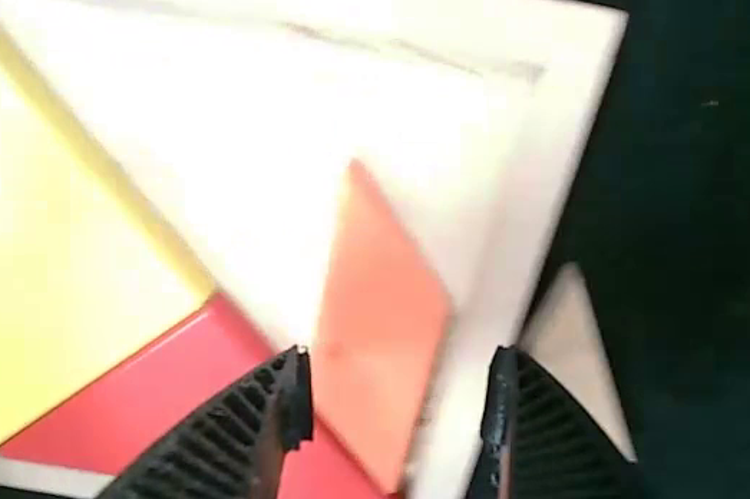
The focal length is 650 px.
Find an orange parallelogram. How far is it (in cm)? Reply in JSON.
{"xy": [376, 327], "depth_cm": 13.8}
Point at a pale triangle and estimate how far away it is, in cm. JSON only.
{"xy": [584, 343], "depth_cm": 13.6}
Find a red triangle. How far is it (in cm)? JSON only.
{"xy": [175, 400], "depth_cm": 14.3}
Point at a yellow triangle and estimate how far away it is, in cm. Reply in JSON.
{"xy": [55, 250], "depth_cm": 13.0}
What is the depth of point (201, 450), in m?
0.100
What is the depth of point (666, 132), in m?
0.120
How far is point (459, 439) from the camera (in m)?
0.147
